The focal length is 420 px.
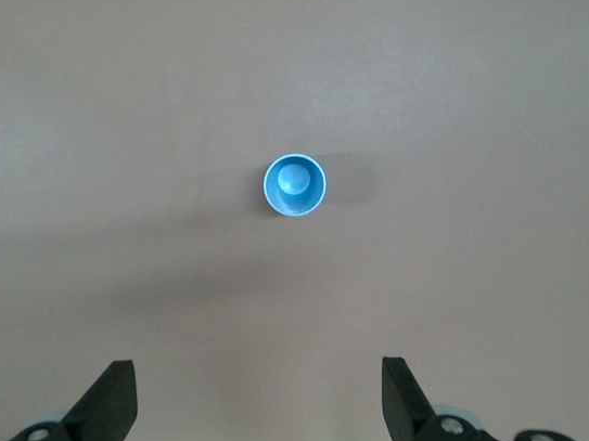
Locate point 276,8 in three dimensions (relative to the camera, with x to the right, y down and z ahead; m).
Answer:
(-0.026, -0.296, 0.575)

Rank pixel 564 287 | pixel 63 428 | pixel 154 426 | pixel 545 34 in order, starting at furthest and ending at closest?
pixel 154 426
pixel 564 287
pixel 545 34
pixel 63 428

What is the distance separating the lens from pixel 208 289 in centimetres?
65.4

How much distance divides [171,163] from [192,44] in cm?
17.1

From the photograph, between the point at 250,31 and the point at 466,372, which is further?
the point at 466,372

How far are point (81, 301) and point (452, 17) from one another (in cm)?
69.6

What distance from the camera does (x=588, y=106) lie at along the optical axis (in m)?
0.60

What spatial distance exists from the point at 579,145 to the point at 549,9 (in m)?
0.20

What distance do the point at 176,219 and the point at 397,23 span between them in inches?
16.78

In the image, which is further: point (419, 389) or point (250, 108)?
point (250, 108)

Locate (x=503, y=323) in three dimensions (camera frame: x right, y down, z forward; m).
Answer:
(0.326, 0.160, 0.659)

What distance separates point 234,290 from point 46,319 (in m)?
0.31

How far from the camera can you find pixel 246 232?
63.7 cm

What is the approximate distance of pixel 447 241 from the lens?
2.085 feet

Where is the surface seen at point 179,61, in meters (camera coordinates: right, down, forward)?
(-0.164, -0.228, 0.590)

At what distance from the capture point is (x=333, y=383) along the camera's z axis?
680mm

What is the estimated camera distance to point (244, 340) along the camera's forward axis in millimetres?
668

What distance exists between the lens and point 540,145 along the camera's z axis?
607 mm

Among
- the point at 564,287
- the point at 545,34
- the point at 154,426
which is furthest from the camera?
the point at 154,426

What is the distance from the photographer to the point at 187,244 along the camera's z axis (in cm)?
64.1

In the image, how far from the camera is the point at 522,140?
23.86 inches

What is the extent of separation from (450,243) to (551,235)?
0.495 ft
